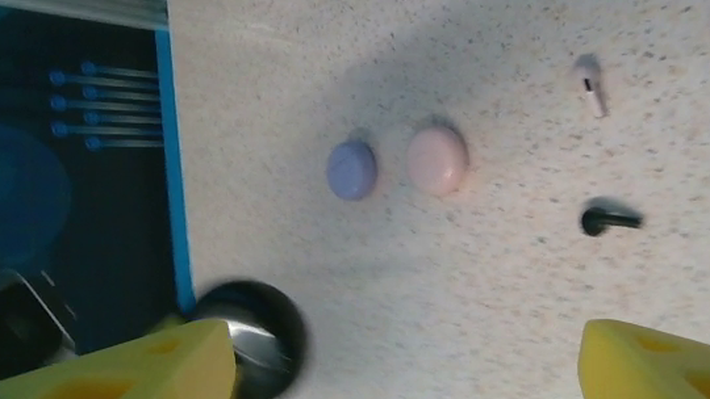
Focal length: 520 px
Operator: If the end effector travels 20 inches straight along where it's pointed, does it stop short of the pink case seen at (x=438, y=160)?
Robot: no
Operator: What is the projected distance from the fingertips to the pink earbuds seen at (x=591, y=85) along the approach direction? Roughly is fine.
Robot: 8 inches
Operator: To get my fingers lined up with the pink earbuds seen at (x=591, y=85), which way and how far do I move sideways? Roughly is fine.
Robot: 4 inches to the right
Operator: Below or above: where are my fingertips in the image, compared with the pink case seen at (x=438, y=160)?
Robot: below
